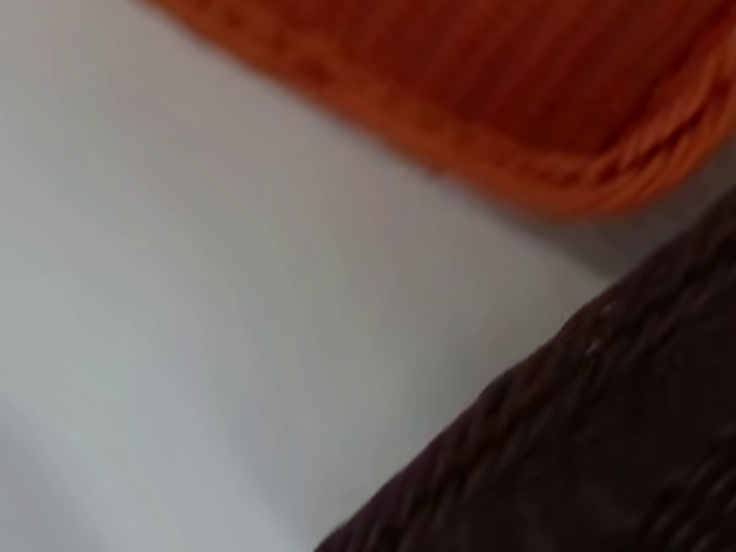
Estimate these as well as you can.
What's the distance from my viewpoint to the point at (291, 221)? 415 millimeters
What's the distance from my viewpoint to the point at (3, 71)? 446 millimeters
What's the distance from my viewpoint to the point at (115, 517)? 387 millimeters
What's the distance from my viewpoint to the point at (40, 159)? 432 millimeters
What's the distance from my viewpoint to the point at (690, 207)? 404 millimeters
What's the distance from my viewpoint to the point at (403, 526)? 273 millimeters
